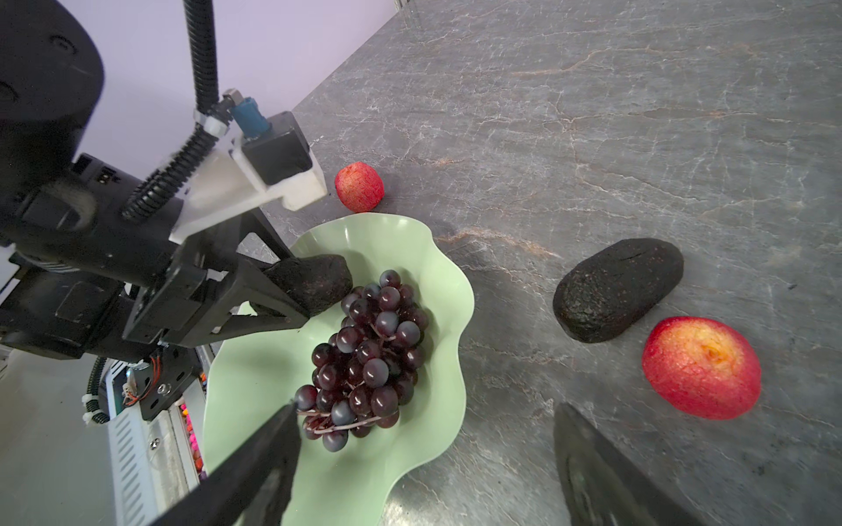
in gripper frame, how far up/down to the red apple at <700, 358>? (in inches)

Down by 1.2 inches.

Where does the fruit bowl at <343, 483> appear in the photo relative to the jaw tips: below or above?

Below.

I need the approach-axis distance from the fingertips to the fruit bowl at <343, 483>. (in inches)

Approximately 1.9 inches.

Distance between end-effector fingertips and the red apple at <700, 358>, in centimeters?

Approximately 16.2 centimeters.

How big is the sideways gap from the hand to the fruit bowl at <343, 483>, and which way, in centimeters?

Left by 5.1 centimeters.

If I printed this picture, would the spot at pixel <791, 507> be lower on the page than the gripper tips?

Yes.

